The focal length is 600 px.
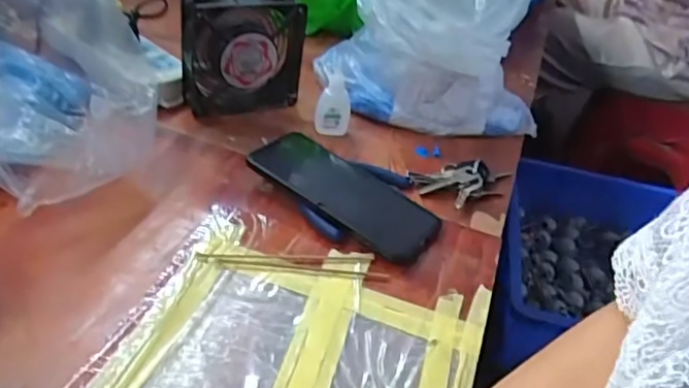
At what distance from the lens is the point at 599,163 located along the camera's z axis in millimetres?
1764

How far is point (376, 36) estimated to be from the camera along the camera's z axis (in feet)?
2.20

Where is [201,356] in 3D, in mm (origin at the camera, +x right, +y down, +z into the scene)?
(-94, 107, 391)

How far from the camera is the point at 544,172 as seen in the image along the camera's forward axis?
44.35 inches

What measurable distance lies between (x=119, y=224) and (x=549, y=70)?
121.4 centimetres

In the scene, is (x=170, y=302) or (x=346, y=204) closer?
(x=170, y=302)

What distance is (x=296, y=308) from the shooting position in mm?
442

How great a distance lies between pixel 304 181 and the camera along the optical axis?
0.54m

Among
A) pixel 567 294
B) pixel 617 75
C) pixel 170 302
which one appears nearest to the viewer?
pixel 170 302

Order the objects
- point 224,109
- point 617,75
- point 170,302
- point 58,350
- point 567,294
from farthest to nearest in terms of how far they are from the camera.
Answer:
point 617,75 > point 567,294 > point 224,109 > point 170,302 > point 58,350

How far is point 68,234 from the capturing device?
49.1 cm

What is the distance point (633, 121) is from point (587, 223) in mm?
741

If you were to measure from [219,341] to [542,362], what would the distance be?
0.682 feet

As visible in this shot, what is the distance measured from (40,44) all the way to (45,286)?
0.35 m

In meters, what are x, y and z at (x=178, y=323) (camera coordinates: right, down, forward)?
(-0.115, 0.090, 0.412)

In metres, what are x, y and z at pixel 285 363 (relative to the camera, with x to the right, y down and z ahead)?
(-0.039, 0.112, 0.394)

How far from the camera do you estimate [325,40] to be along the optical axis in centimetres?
93.1

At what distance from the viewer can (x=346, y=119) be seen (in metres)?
0.66

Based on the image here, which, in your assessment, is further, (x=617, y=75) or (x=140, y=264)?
(x=617, y=75)

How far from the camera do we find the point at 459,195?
1.856ft

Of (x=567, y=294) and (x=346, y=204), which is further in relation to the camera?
(x=567, y=294)

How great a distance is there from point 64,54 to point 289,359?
46.7 centimetres

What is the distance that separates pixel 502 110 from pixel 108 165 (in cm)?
43.8
